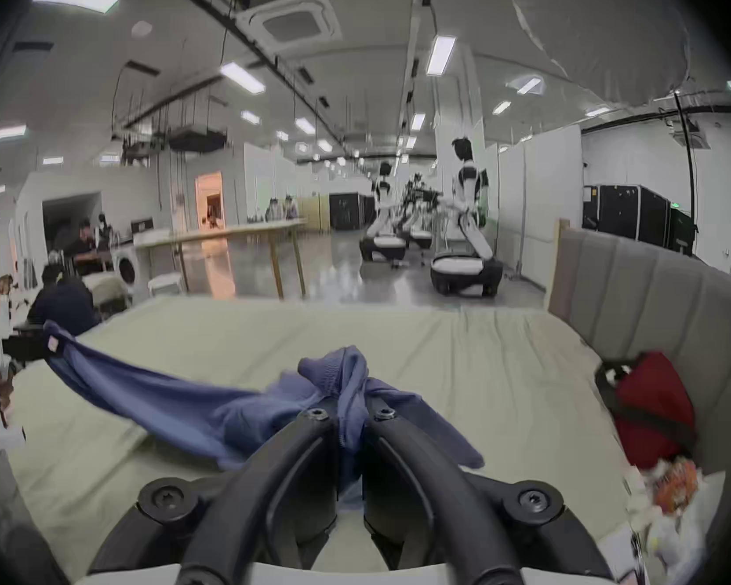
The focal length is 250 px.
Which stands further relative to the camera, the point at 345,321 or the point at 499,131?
the point at 499,131

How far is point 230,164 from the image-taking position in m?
5.96

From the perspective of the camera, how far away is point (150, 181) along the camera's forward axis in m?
5.16

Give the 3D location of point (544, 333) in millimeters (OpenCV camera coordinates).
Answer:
(591, 131, 682)

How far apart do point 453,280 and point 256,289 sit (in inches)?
90.02

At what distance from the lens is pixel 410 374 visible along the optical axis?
55.5cm

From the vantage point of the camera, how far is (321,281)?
305.3 centimetres

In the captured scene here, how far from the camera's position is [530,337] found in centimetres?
67.2

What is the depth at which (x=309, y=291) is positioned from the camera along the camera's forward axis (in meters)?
2.68

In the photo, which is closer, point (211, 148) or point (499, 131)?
point (211, 148)

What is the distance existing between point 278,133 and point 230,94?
222.5 centimetres

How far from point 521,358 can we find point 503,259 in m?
3.26

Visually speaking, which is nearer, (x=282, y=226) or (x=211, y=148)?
(x=282, y=226)

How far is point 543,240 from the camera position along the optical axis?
2306 millimetres

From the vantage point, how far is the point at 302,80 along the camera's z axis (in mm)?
5624

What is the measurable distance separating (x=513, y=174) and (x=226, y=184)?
715.5cm

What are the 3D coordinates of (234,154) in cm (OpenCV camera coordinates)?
(-375.1, -402.9, 586.4)

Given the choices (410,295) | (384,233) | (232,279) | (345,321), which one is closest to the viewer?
(345,321)

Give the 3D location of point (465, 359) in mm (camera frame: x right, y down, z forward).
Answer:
(262, 173, 602)

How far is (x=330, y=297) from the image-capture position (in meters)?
2.50

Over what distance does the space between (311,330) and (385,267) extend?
2.90 m

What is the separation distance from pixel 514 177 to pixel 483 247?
147.7cm

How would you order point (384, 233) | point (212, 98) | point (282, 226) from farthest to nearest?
point (212, 98)
point (384, 233)
point (282, 226)
